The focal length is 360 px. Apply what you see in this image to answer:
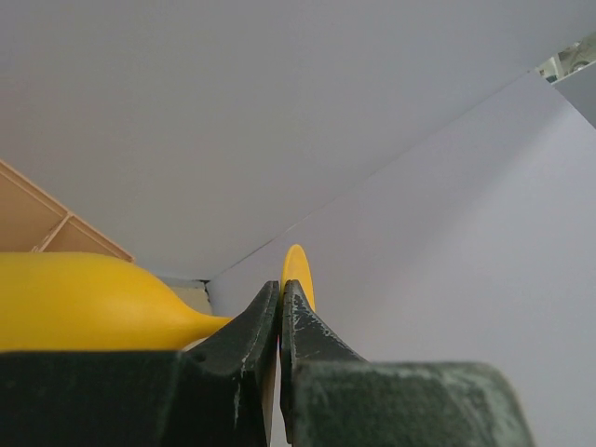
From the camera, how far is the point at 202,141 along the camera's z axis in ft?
1.834

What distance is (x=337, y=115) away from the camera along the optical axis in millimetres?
640

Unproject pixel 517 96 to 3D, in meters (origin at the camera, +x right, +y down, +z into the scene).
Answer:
(0.456, -0.277, 0.761)

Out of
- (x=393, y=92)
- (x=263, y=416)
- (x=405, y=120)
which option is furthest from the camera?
(x=405, y=120)

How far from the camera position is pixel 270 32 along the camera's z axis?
1.483 feet

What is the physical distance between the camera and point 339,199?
0.890m

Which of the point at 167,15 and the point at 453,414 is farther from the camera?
the point at 167,15

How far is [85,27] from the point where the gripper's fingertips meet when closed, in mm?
376

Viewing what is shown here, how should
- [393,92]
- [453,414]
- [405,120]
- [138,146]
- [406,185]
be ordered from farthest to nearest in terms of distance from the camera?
[406,185] → [405,120] → [393,92] → [138,146] → [453,414]

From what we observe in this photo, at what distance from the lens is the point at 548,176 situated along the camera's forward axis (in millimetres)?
706

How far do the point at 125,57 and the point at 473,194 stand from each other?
2.211 ft

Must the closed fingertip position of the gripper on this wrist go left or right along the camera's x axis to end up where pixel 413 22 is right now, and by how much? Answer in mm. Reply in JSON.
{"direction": "right", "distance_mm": 173}

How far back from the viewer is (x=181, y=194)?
2.114ft

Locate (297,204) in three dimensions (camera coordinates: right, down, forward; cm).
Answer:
(-1.2, -5.2, 84.8)

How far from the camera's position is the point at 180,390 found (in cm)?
3.3

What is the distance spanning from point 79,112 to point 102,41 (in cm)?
9.9

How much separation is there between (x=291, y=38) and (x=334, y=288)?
54.8 cm

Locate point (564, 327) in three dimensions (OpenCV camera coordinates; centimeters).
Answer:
(47.7, 18.3, 65.1)

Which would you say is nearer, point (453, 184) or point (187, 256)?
point (453, 184)

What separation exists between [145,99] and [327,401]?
1.653ft

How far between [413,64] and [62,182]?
1.898 feet

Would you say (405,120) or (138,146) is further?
(405,120)

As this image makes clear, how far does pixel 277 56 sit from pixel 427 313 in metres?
0.571

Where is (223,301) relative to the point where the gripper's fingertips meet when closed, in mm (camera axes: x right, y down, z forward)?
(-203, 175, 821)

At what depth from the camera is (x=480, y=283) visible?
2.364 feet

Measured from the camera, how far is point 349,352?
0.254ft

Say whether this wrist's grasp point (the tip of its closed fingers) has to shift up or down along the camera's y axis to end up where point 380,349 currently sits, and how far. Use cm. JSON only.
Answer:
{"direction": "down", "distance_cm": 23.9}
